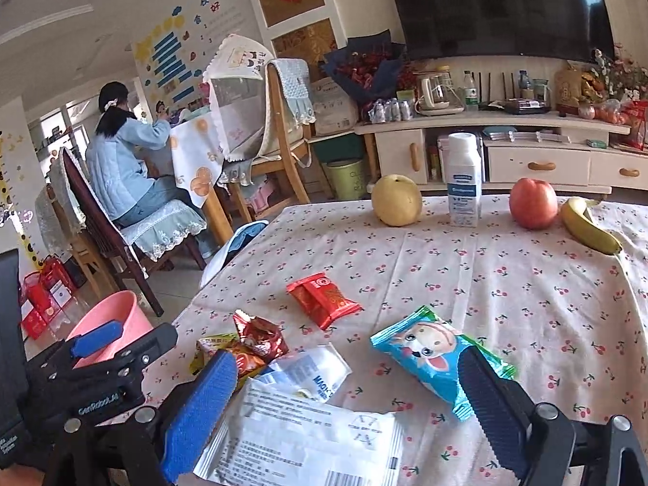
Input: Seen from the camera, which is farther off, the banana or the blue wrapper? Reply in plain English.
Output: I'd go with the banana.
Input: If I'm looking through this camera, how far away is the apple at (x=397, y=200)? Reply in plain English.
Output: About 42.7 centimeters from the camera.
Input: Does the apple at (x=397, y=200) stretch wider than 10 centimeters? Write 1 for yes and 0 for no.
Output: 0
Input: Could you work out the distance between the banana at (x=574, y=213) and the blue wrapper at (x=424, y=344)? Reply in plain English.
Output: About 30.5 centimeters, straight-line.
